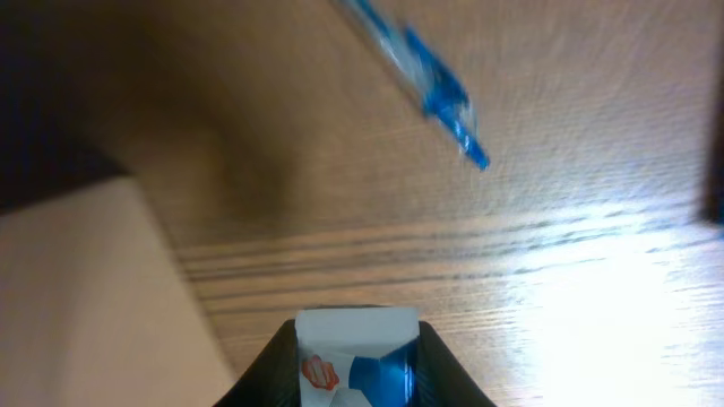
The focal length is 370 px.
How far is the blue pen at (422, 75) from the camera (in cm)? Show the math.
Physical size: about 1.4 cm
Edge pixels: (409, 86), (441, 62)
Apparent size = sqrt((441 - 409)^2 + (86 - 62)^2) = 40 px
Distance from the camera = focal length * physical size / apparent size = 370 * 1.4 / 40 = 12.9 cm
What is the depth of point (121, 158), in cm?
15.2
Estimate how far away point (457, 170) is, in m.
0.143
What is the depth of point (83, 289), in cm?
17.5
